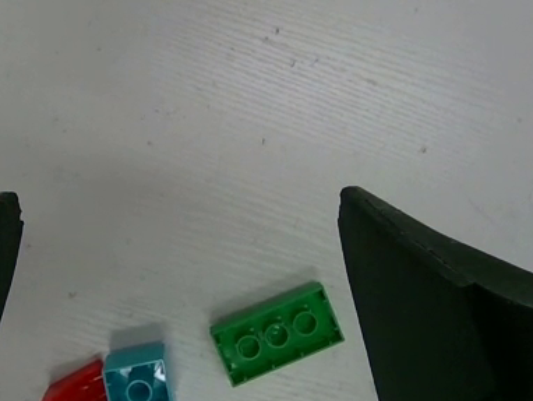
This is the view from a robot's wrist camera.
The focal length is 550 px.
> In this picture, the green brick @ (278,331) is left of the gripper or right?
right
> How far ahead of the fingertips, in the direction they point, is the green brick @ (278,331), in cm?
about 2.3 centimetres
